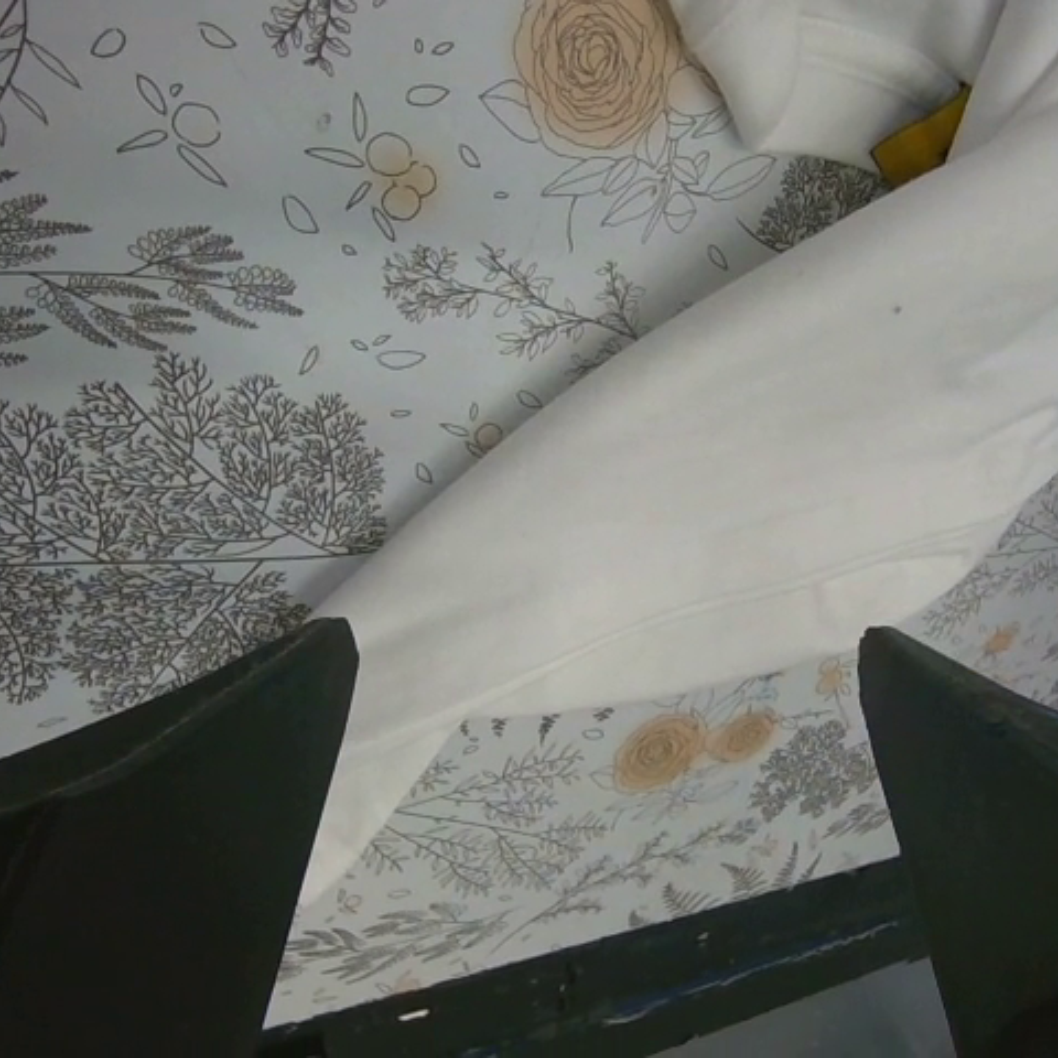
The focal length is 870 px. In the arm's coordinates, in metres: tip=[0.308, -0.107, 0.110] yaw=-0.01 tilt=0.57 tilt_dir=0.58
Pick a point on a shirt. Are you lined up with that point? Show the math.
Shirt: at (851, 419)
Going straight down, the gripper lands at: (435, 432)
Offset right in the picture ~ 0.110 m
Offset up in the picture ~ -0.007 m
Picture right, in the arm's axes = (cos(yaw), sin(yaw)) = (cos(-0.01), sin(-0.01)) = (1.000, -0.010)
Picture up, in the arm's axes = (-sin(yaw), cos(yaw)) = (0.010, 1.000)
Move = offset right * picture right + offset up * picture up = 0.110 * (1.000, -0.010) + (-0.007) * (0.010, 1.000) = (0.110, -0.008) m
Target = tip + move = (0.308, -0.107) + (0.110, -0.008) = (0.418, -0.115) m
Distance to move = sqrt(0.110**2 + (-0.008)**2) = 0.110 m
Lined up (within 0.02 m)? 0.110 >= 0.02, so no
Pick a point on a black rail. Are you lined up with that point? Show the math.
Black rail: at (651, 984)
Going straight down, the gripper lands at: (435, 432)
Offset right in the picture ~ 0.078 m
Offset up in the picture ~ -0.330 m
Picture right, in the arm's axes = (cos(yaw), sin(yaw)) = (cos(-0.01), sin(-0.01)) = (1.000, -0.010)
Picture up, in the arm's axes = (-sin(yaw), cos(yaw)) = (0.010, 1.000)
Move = offset right * picture right + offset up * picture up = 0.078 * (1.000, -0.010) + (-0.330) * (0.010, 1.000) = (0.075, -0.331) m
Target = tip + move = (0.308, -0.107) + (0.075, -0.331) = (0.383, -0.438) m
Distance to move = sqrt(0.075**2 + (-0.331)**2) = 0.339 m
Lined up (within 0.02 m)? 0.339 >= 0.02, so no
